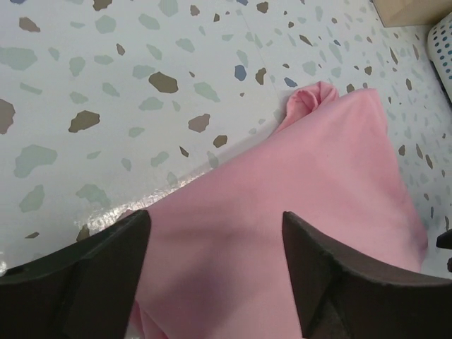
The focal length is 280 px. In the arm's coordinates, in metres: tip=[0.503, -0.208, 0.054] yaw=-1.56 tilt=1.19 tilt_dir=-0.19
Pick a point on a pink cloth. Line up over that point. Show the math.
Pink cloth: at (215, 282)
Spot straight below the gripper: (200, 221)
Error right in the picture ≈ 0.012 m
Error up in the picture ≈ -0.035 m
Picture right, in the arm's axes = (cos(yaw), sin(yaw)) = (cos(-1.56), sin(-1.56)) = (0.011, -1.000)
Picture up, in the arm's axes = (-sin(yaw), cos(yaw)) = (1.000, 0.011)
Move = error right × picture right + error up × picture up = 0.012 × (0.011, -1.000) + (-0.035) × (1.000, 0.011) = (-0.035, -0.012) m
Target = tip + move = (0.503, -0.208) + (-0.035, -0.012) = (0.468, -0.220) m
Length of the move = √((-0.035)² + (-0.012)²) = 0.037 m
Lined up before moving (within 0.02 m)? 0.037 ≥ 0.02, so no
